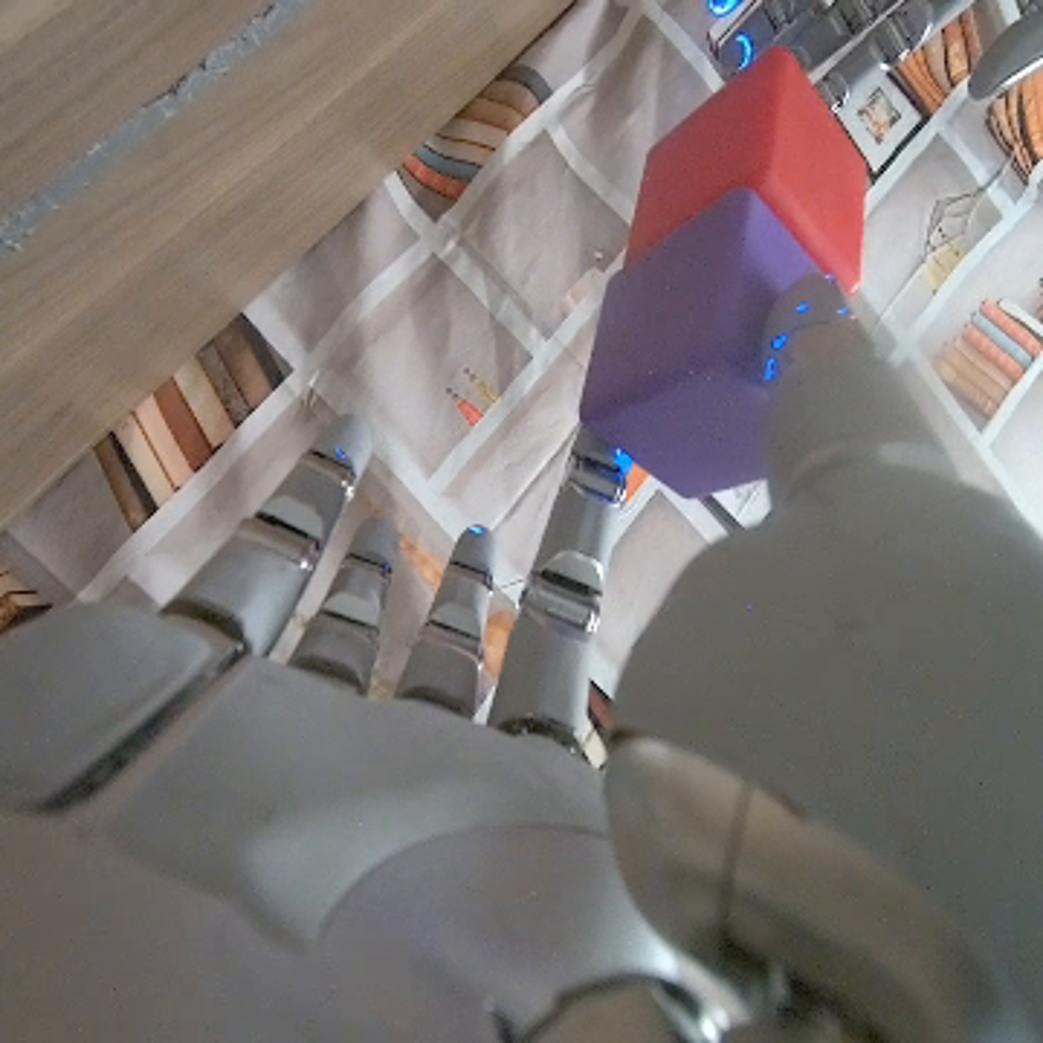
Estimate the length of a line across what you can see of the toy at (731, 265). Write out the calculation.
Physical span: about 8.9 cm
Endpoints: (638, 461), (815, 90)
Span in pixels = sqrt((815 - 638)^2 + (461 - 90)^2) = 411 px
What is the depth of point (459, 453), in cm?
59.8
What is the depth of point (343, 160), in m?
0.49
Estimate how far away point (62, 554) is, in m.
0.50
